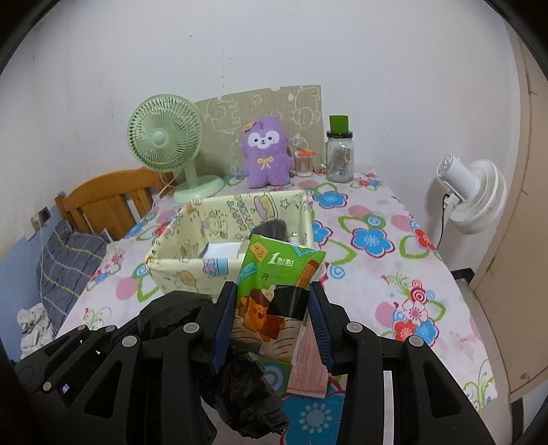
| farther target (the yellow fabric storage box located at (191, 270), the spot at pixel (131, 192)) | the spot at pixel (131, 192) |
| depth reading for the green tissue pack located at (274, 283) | 4.6 in |
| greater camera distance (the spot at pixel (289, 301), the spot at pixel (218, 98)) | the spot at pixel (218, 98) |
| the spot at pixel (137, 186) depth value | 28.3 in |
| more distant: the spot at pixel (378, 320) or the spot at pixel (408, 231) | the spot at pixel (408, 231) |
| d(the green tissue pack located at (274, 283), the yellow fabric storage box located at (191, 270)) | 4.9 in |
